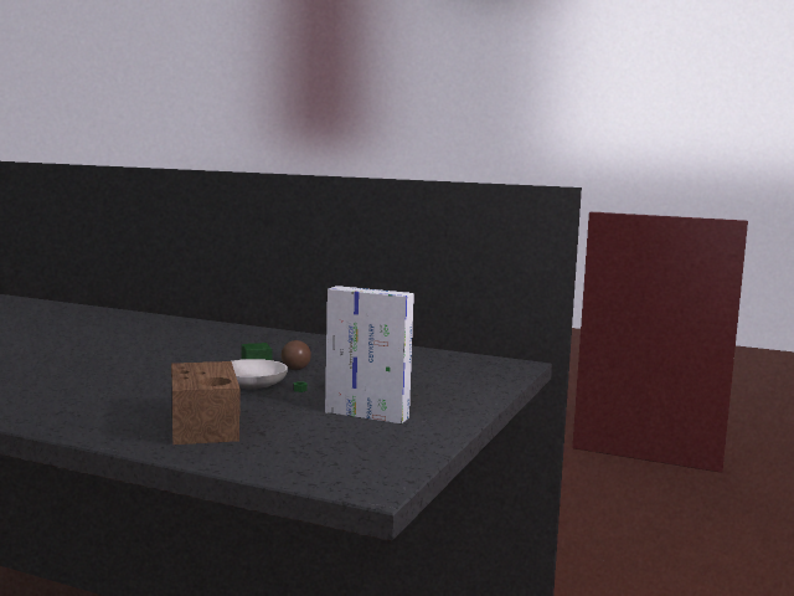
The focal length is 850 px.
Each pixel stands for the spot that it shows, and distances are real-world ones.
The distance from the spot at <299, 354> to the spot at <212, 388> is 338 mm.
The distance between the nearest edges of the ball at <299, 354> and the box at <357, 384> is 185 mm.
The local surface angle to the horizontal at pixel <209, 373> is 1 deg.
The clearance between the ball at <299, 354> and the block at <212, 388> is 204 mm.
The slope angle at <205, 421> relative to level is 90 deg.
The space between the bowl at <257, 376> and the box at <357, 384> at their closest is 110 mm.
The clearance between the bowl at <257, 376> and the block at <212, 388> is 70 mm.
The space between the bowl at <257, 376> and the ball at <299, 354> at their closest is 35 mm.
